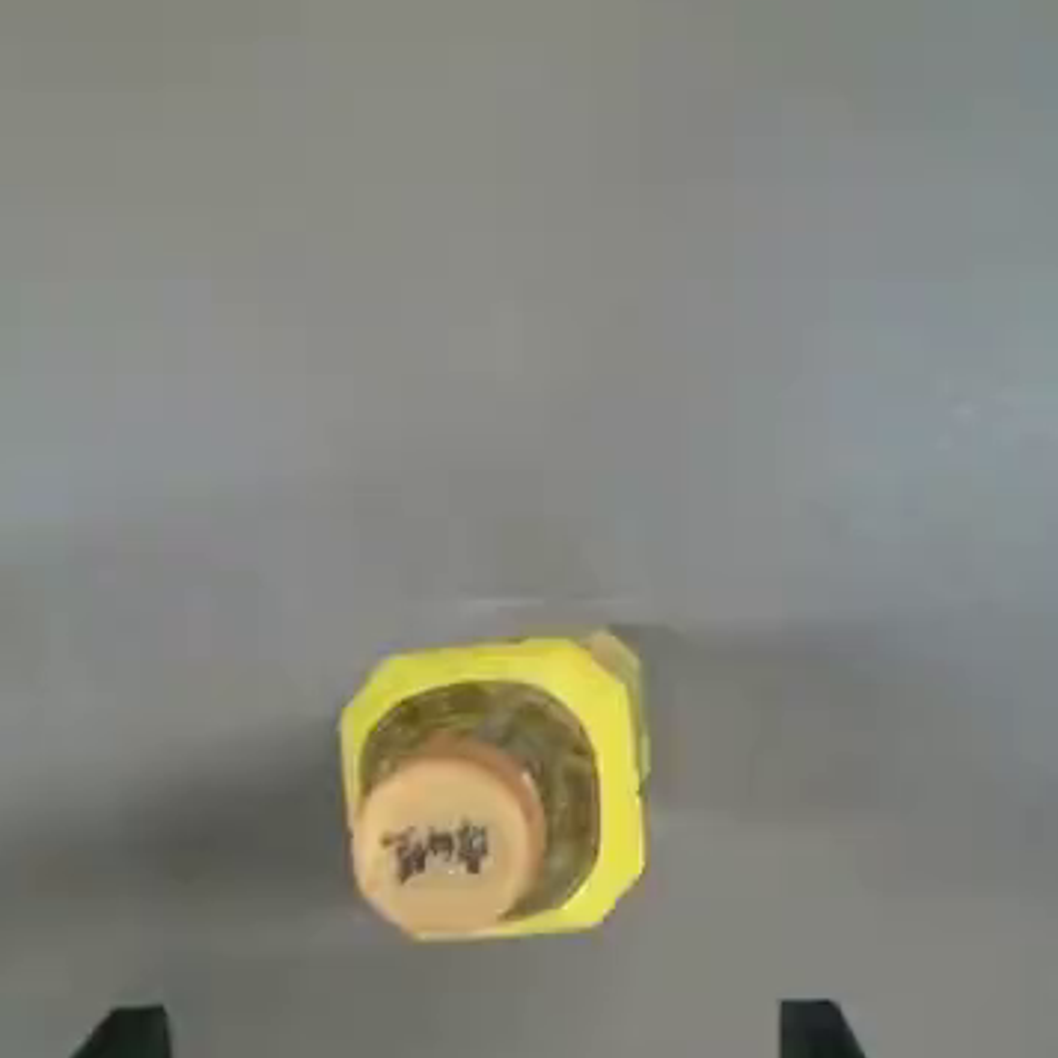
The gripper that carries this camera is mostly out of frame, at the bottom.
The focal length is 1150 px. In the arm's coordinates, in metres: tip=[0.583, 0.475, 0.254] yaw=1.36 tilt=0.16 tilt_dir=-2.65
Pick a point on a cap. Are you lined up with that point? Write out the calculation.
Cap: at (450, 839)
Where the gripper would land: (529, 927)
Offset right in the image: about -0.010 m
Offset up in the image: about 0.019 m
Image right, in the arm's axes = (cos(yaw), sin(yaw)) = (cos(1.36), sin(1.36)) = (0.209, 0.978)
Image up, in the arm's axes = (-sin(yaw), cos(yaw)) = (-0.978, 0.209)
Move = offset right * image right + offset up * image up = -0.010 * (0.209, 0.978) + 0.019 * (-0.978, 0.209) = (-0.021, -0.006) m
New position = tip + move = (0.583, 0.475) + (-0.021, -0.006) = (0.562, 0.469) m
Length of the move = sqrt((-0.021)^2 + (-0.006)^2) = 0.022 m
Lined up (within 0.02 m)? 0.022 >= 0.02, so no
